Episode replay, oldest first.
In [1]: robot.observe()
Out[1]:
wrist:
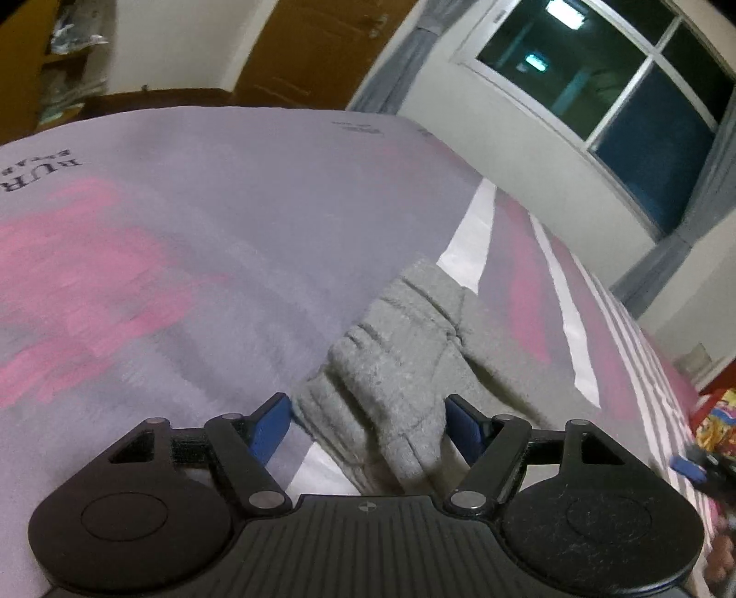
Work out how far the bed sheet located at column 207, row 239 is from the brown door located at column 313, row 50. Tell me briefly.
Looks like 1.748 meters.
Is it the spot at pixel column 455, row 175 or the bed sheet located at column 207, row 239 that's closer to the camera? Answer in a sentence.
That would be the bed sheet located at column 207, row 239.
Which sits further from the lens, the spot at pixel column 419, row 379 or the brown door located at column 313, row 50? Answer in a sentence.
That's the brown door located at column 313, row 50.
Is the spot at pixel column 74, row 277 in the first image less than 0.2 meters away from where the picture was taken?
yes
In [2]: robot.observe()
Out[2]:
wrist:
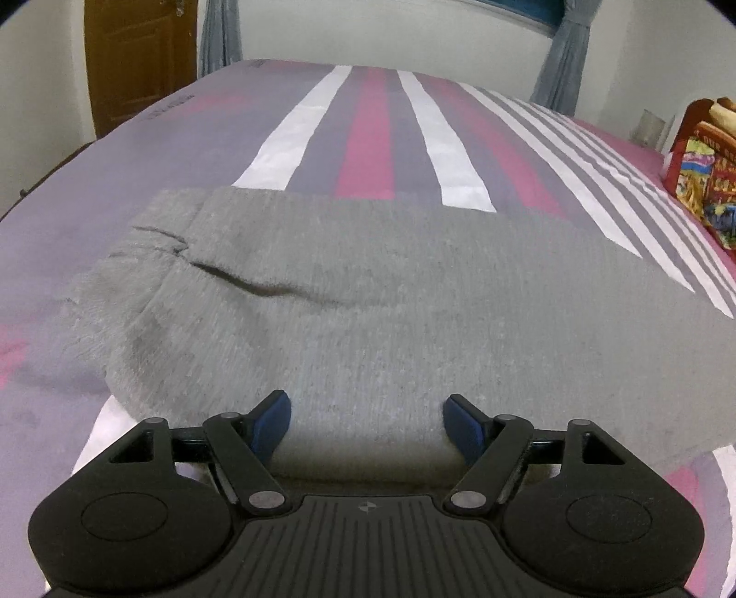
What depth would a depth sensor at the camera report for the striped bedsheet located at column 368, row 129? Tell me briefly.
Somewhere near 0.427 meters.
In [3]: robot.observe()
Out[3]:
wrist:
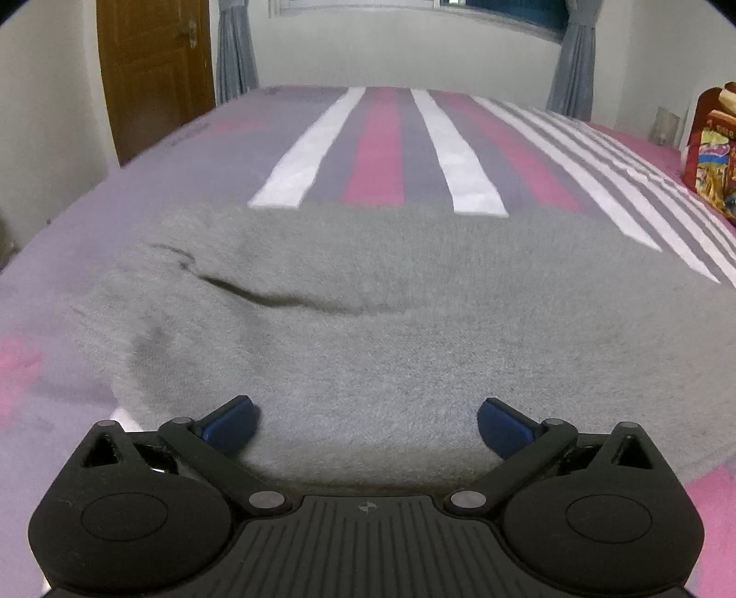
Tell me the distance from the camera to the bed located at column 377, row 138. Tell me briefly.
Close to 0.472 meters.
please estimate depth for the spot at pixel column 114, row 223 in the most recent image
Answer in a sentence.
The depth is 0.289 meters.
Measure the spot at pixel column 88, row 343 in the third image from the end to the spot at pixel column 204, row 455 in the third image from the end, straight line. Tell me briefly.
About 0.073 meters apart.
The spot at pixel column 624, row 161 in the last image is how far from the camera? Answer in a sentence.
That's 0.571 meters.
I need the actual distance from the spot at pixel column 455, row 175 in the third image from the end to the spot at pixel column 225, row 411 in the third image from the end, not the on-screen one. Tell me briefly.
Roughly 0.731 meters.
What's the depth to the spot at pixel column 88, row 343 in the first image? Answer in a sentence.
It's about 0.102 meters away.
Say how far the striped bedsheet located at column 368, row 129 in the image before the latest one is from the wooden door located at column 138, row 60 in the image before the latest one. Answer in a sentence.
It comes to 1.640 meters.
